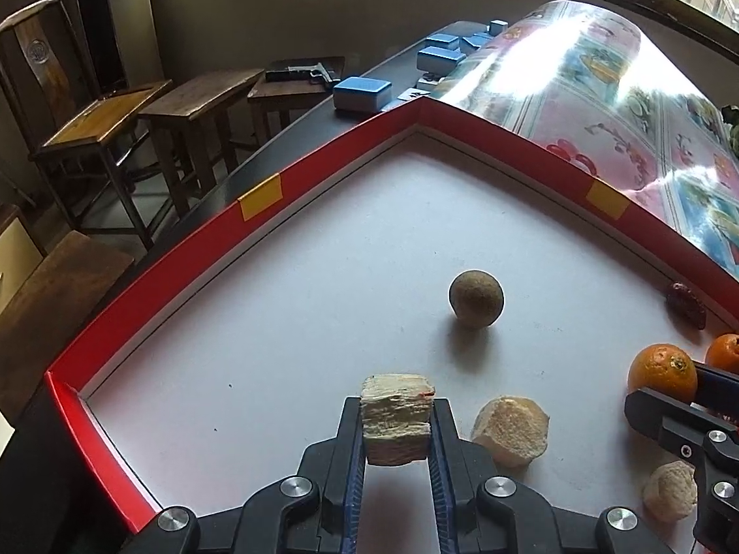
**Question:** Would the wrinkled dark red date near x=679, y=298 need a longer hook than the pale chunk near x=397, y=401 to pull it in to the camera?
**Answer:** yes

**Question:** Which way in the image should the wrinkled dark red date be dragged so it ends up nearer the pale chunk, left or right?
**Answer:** left

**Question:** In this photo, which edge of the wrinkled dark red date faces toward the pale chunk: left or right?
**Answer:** left

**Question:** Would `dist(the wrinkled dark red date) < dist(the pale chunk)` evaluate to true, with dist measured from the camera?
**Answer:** no

